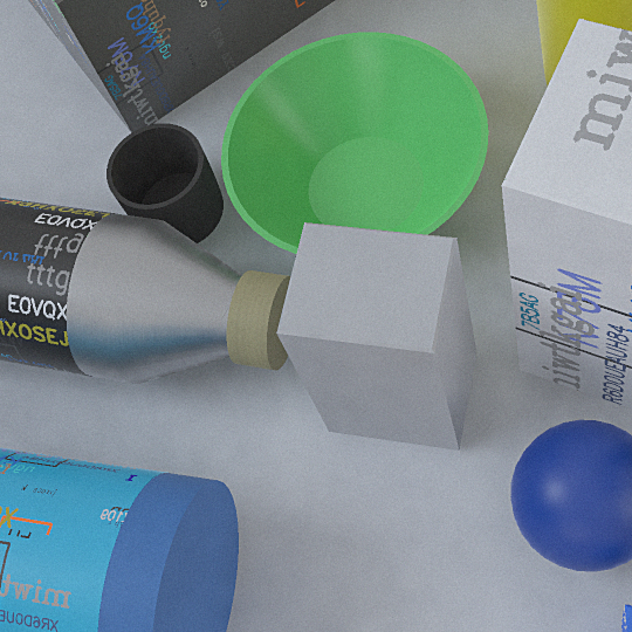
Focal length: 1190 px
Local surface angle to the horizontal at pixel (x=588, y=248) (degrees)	90
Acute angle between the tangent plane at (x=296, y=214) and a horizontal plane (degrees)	50
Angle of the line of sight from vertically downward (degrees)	28
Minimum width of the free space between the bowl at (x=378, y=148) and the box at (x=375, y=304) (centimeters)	1
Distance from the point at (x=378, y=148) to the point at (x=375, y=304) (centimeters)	12
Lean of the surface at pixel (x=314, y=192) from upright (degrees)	87
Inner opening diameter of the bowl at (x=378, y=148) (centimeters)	8
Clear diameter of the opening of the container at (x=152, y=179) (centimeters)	3
